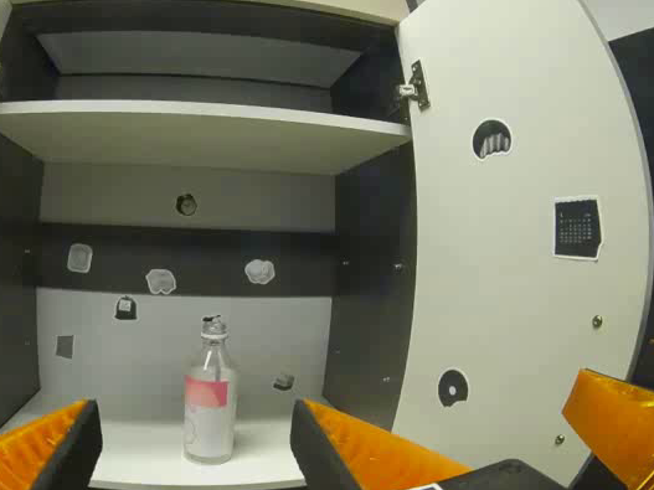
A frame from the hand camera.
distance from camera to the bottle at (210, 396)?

approx. 38.8 cm

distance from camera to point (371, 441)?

approx. 12.0 cm

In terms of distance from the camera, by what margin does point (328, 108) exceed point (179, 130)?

approx. 25.9 cm

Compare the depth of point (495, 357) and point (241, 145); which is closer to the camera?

point (495, 357)

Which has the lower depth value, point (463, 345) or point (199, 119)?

point (463, 345)

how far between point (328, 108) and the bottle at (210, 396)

approx. 56.5 cm

